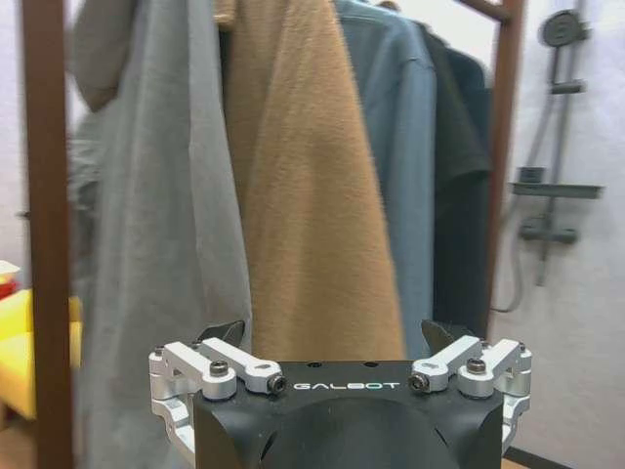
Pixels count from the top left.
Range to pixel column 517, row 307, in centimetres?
151.1cm.
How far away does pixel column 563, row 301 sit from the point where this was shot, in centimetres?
142.6cm.
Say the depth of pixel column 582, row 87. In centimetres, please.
131.2cm.
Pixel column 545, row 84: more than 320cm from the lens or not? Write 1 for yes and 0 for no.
0
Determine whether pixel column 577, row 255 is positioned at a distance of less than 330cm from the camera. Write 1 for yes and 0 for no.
1
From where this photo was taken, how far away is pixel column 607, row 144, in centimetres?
132.9cm.
